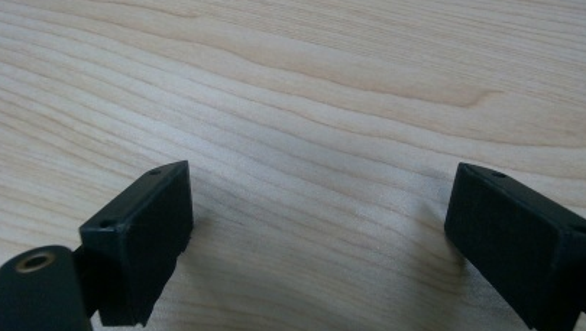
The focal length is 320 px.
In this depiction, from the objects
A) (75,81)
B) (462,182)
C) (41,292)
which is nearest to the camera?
(41,292)

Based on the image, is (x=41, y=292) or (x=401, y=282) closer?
(x=41, y=292)

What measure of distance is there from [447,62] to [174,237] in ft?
0.419

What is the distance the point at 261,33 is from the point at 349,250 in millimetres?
102

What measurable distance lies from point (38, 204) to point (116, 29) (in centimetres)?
8.6

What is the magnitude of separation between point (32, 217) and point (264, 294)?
82mm

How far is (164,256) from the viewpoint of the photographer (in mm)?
73

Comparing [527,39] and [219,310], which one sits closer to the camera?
[219,310]

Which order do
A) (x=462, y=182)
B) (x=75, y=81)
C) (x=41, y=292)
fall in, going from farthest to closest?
1. (x=75, y=81)
2. (x=462, y=182)
3. (x=41, y=292)

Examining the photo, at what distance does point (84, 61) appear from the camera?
0.441 feet

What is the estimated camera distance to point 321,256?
0.099 m

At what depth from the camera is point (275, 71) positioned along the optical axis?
0.433ft

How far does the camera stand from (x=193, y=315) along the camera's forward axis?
0.299 feet

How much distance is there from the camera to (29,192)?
107 millimetres

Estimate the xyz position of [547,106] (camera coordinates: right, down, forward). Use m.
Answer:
(0.101, -0.023, 0.125)

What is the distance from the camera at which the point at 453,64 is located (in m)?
0.135

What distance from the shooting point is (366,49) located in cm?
13.8

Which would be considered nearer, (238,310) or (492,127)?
(238,310)

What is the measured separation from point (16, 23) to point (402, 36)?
0.591 feet

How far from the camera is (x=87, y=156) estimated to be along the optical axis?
0.113 metres

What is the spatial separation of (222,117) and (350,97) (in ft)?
0.169

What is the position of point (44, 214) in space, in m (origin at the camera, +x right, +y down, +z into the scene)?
(-0.084, 0.017, 0.104)

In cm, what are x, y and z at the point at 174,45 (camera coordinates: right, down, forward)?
(-5.3, -5.4, 13.9)
